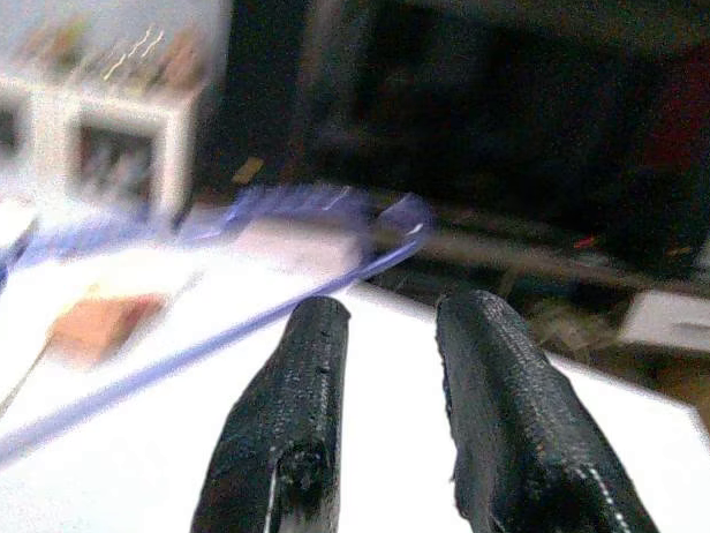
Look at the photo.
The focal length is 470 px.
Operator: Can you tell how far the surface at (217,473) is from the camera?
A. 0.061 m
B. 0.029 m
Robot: A.
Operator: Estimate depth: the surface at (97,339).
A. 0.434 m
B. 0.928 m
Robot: A.
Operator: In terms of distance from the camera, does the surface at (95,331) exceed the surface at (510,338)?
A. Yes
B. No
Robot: A.
